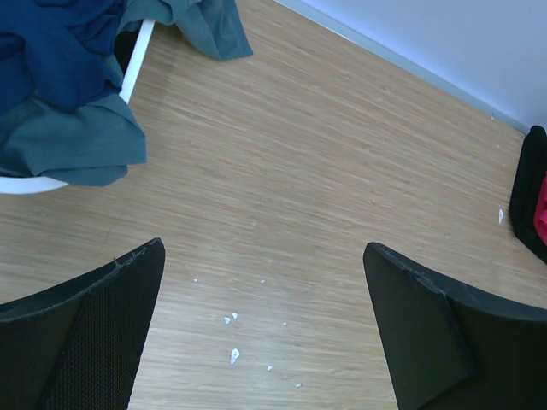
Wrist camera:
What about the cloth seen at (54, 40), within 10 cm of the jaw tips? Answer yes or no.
No.

